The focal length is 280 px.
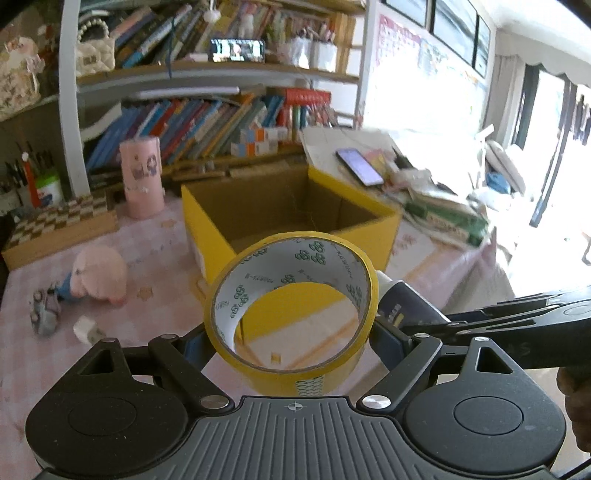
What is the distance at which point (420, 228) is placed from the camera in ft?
1.905

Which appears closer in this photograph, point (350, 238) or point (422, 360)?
point (422, 360)

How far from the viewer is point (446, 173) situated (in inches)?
70.85

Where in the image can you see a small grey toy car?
[44, 314]

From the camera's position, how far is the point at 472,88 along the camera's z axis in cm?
208.4

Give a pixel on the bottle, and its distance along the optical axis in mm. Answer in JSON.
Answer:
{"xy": [406, 302], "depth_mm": 188}

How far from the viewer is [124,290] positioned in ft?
1.055

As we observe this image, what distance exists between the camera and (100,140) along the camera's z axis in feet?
1.755

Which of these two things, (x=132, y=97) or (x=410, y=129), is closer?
(x=132, y=97)

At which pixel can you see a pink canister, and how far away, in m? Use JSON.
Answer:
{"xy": [142, 177], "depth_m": 0.475}

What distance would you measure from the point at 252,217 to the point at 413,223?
0.366 meters

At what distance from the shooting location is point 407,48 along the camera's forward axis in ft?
4.200

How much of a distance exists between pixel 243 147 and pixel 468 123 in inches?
108.65

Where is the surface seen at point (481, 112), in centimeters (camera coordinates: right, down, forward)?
(228.2, -174.9, 250.9)

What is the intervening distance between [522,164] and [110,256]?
3699mm

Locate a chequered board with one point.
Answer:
(59, 221)

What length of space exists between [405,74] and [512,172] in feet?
6.257

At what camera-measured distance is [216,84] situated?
719 millimetres

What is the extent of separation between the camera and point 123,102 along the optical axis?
527 millimetres

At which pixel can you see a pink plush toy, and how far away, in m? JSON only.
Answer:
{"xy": [99, 273], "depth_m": 0.283}

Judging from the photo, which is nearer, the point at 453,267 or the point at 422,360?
the point at 422,360

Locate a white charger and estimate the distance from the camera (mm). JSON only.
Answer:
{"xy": [85, 326], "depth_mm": 255}

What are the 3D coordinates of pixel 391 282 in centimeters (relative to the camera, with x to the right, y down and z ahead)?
(7.3, 2.1, 20.4)
